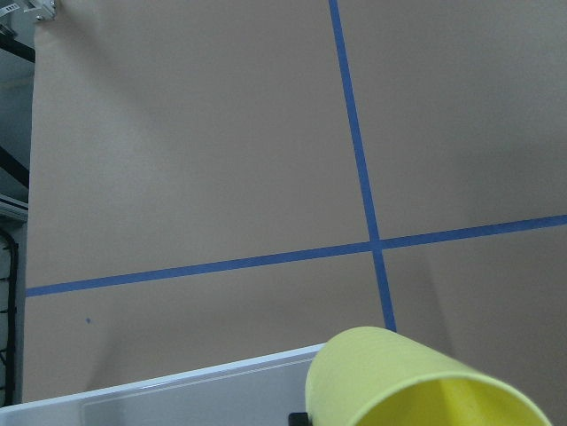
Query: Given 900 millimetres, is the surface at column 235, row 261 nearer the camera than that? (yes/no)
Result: Yes.
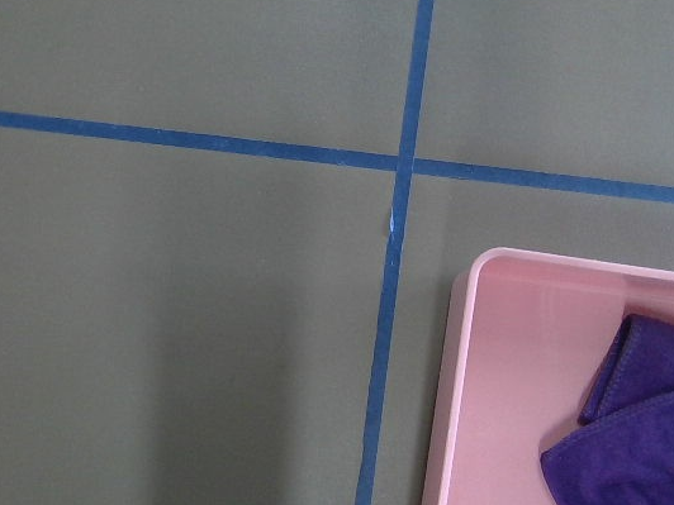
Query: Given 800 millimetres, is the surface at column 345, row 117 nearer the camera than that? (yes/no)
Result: Yes.
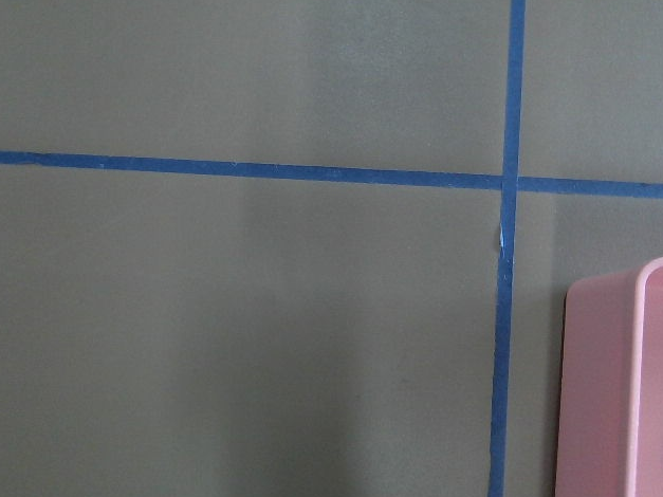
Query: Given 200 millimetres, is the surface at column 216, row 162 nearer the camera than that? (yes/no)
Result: No.
